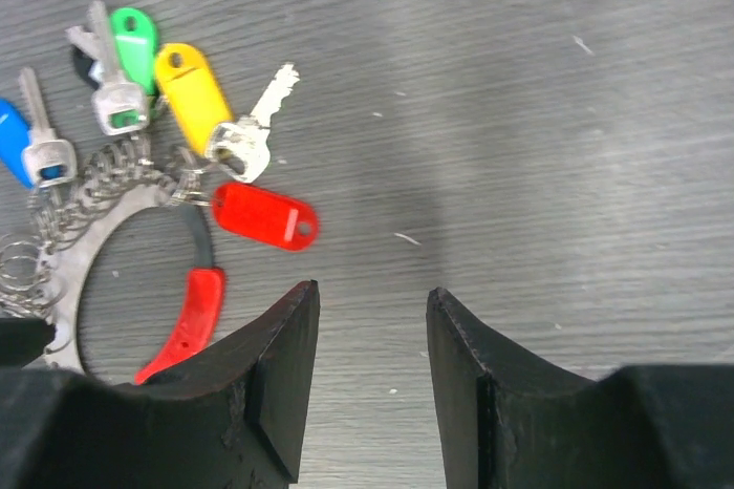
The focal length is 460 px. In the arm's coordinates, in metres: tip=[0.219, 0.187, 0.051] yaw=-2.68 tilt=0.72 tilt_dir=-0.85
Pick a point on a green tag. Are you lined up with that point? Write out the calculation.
Green tag: at (134, 27)
Spot straight below the gripper: (395, 267)
Gap right in the picture: about -0.108 m
Gap up in the picture: about 0.099 m
Picture right, in the arm's axes = (cos(yaw), sin(yaw)) = (cos(-2.68), sin(-2.68)) = (-0.895, -0.445)
Picture up, in the arm's axes = (-sin(yaw), cos(yaw)) = (0.445, -0.895)
Move = gap right * picture right + gap up * picture up = -0.108 * (-0.895, -0.445) + 0.099 * (0.445, -0.895) = (0.141, -0.041) m
Target = tip + move = (0.219, 0.187) + (0.141, -0.041) = (0.360, 0.146) m
Distance to move = sqrt(0.141^2 + (-0.041)^2) = 0.147 m
Lined up (within 0.02 m)? 0.147 >= 0.02, so no
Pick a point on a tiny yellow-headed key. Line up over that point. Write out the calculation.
Tiny yellow-headed key: at (184, 75)
Spot straight below the gripper: (395, 267)
Gap right in the picture: about -0.086 m
Gap up in the picture: about 0.079 m
Picture right, in the arm's axes = (cos(yaw), sin(yaw)) = (cos(-2.68), sin(-2.68)) = (-0.895, -0.445)
Picture up, in the arm's axes = (-sin(yaw), cos(yaw)) = (0.445, -0.895)
Move = gap right * picture right + gap up * picture up = -0.086 * (-0.895, -0.445) + 0.079 * (0.445, -0.895) = (0.112, -0.032) m
Target = tip + move = (0.219, 0.187) + (0.112, -0.032) = (0.331, 0.155) m
Distance to move = sqrt(0.112^2 + (-0.032)^2) = 0.116 m
Already lined up (within 0.02 m)? 0.116 >= 0.02, so no
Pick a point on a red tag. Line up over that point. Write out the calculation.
Red tag: at (260, 215)
Spot straight below the gripper: (395, 267)
Gap right in the picture: about -0.057 m
Gap up in the picture: about 0.020 m
Picture right, in the arm's axes = (cos(yaw), sin(yaw)) = (cos(-2.68), sin(-2.68)) = (-0.895, -0.445)
Picture up, in the arm's axes = (-sin(yaw), cos(yaw)) = (0.445, -0.895)
Move = gap right * picture right + gap up * picture up = -0.057 * (-0.895, -0.445) + 0.020 * (0.445, -0.895) = (0.060, 0.007) m
Target = tip + move = (0.219, 0.187) + (0.060, 0.007) = (0.279, 0.194) m
Distance to move = sqrt(0.060^2 + 0.007^2) = 0.060 m
Already lined up (within 0.02 m)? 0.060 >= 0.02, so no
